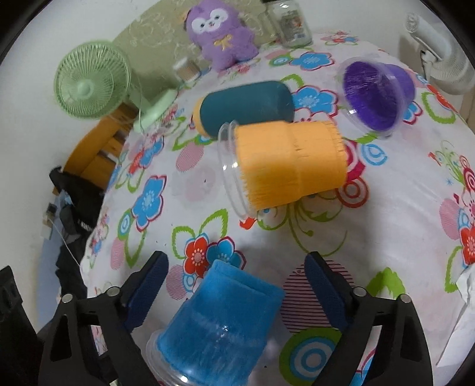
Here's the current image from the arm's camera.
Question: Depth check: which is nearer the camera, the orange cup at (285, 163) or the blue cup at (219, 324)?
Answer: blue cup

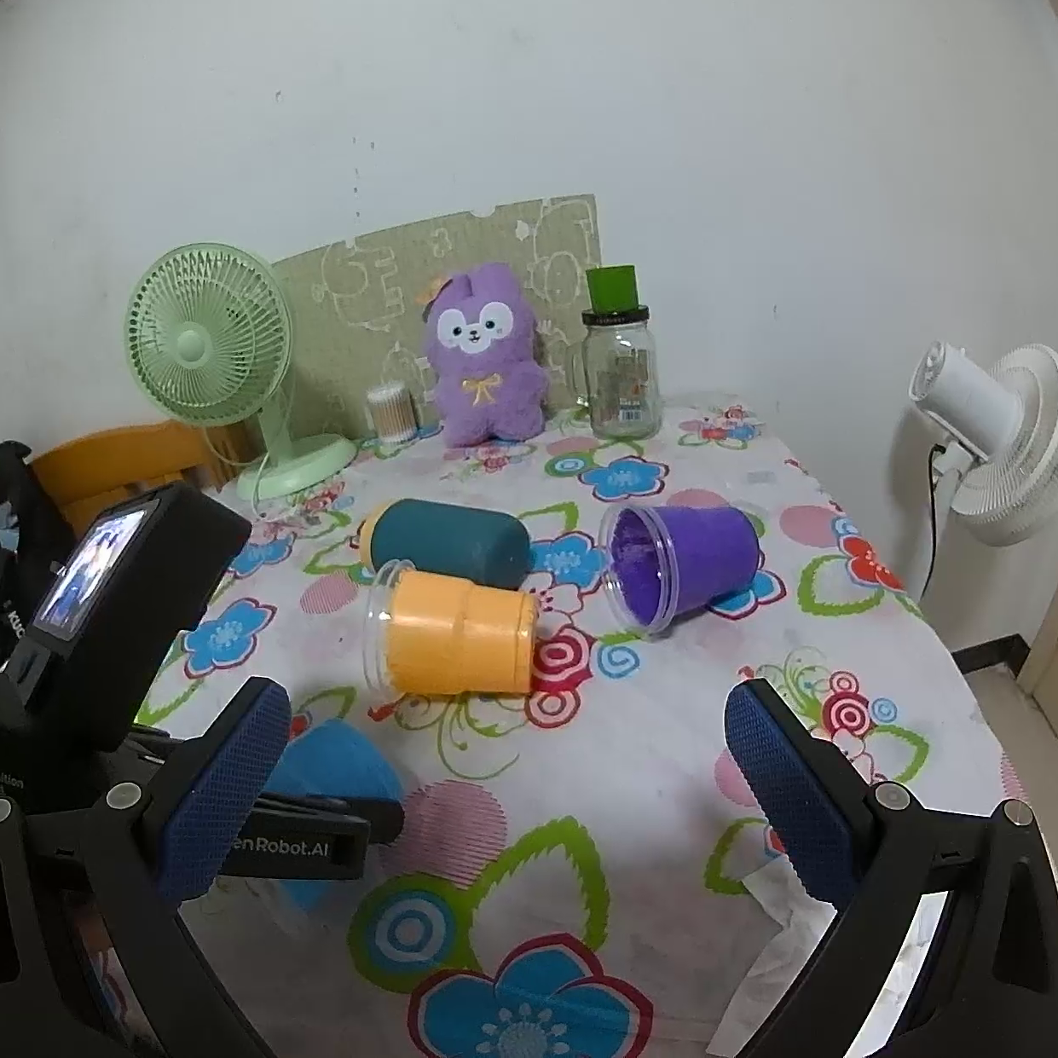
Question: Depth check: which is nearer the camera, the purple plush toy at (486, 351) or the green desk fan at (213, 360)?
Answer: green desk fan

